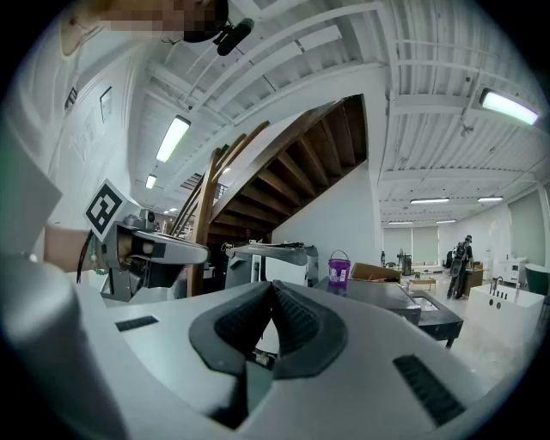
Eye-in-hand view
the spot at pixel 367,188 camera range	178 cm
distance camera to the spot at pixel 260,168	122 cm
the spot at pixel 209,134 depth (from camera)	168 cm
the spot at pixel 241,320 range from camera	6 cm
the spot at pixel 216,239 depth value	199 cm
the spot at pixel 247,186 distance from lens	149 cm
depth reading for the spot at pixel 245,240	222 cm
